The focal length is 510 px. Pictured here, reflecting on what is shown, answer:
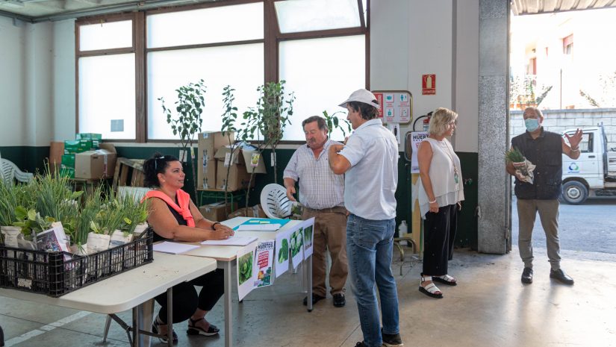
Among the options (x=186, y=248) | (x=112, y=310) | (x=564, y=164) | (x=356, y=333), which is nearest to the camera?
(x=112, y=310)

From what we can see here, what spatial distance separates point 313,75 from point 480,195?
8.18 ft

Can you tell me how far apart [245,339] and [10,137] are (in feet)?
20.9

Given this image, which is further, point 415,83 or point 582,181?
point 582,181

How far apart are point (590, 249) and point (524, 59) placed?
14252 millimetres

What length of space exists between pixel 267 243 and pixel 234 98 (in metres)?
4.05

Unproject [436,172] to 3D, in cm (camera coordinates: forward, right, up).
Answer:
(397, 99, 1)

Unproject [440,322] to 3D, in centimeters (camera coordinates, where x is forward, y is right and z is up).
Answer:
(353, 91, -103)

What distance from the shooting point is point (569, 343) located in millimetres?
3162

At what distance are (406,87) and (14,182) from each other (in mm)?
4274

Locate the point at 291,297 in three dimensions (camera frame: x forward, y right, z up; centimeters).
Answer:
(412, -13, -99)

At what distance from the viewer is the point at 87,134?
24.3 ft

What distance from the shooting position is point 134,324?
7.60 feet

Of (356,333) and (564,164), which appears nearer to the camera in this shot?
(356,333)

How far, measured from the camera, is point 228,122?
636 centimetres

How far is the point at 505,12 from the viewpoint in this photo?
537 cm

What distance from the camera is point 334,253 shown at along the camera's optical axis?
12.7ft

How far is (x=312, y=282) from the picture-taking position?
3.97 meters

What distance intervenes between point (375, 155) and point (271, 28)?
13.7ft

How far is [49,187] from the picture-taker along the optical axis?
2.20 meters

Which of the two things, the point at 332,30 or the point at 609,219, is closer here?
the point at 332,30

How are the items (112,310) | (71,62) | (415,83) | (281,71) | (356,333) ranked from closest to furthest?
(112,310) → (356,333) → (415,83) → (281,71) → (71,62)

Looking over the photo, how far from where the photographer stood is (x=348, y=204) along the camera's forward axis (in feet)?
9.64
